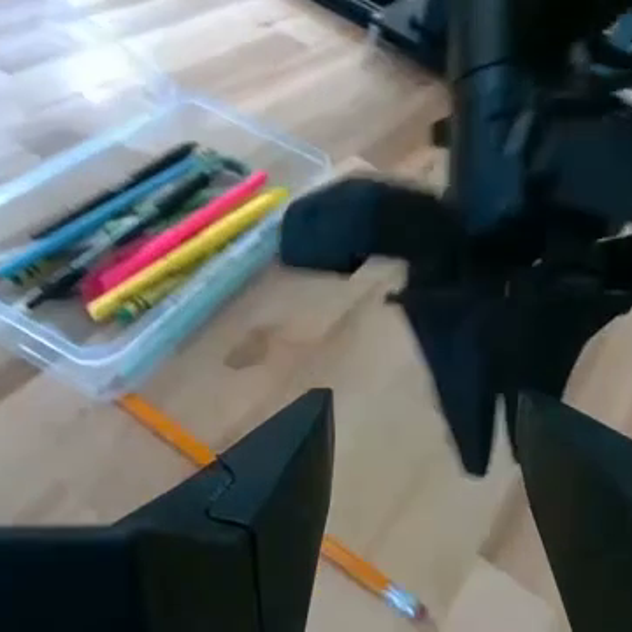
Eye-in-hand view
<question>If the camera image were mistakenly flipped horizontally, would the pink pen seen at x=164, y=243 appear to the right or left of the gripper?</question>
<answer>right</answer>
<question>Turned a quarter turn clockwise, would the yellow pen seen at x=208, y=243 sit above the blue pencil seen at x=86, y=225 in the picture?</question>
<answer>no</answer>
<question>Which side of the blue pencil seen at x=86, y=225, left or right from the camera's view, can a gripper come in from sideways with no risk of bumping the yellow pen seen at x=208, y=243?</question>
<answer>left</answer>
